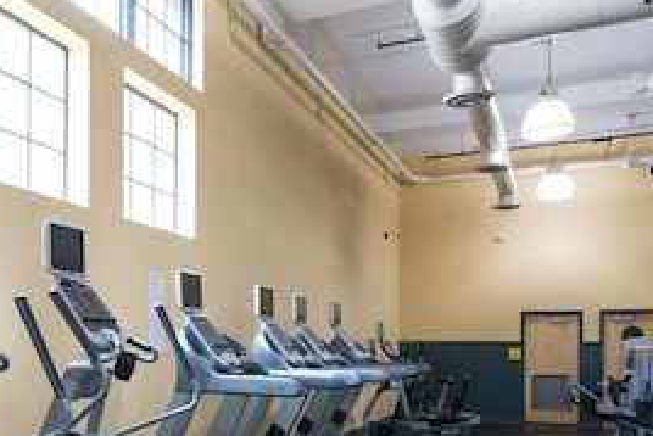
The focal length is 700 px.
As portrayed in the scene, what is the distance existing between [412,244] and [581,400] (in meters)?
4.01

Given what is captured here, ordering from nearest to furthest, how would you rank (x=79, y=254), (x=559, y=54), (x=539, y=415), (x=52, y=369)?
(x=52, y=369), (x=79, y=254), (x=559, y=54), (x=539, y=415)

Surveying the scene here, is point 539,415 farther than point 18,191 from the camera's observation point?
Yes

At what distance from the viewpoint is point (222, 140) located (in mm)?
6113

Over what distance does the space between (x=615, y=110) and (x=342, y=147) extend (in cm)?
364

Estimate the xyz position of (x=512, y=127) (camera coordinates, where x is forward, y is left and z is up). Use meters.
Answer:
(11.19, -2.60, 1.22)

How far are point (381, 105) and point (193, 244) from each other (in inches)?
192

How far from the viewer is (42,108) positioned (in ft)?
13.6

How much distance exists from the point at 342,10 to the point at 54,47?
3.04m

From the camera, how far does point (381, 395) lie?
10691mm

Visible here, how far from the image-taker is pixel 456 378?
1064 cm

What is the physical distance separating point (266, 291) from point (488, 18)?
8.49ft

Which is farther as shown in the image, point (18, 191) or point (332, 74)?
point (332, 74)

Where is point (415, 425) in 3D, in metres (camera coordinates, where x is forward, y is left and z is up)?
(8.23, -1.00, -2.44)

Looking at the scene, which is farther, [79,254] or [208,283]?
[208,283]

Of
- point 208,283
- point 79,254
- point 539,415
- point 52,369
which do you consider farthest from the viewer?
point 539,415

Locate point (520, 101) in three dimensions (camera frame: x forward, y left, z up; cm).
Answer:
(990, -237, 141)

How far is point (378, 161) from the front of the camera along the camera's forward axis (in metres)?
11.6

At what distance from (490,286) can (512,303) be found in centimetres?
44

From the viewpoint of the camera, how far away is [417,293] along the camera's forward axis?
1263 centimetres

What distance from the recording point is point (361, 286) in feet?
33.7

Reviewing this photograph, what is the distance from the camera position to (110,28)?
461cm

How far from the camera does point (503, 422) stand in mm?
11805
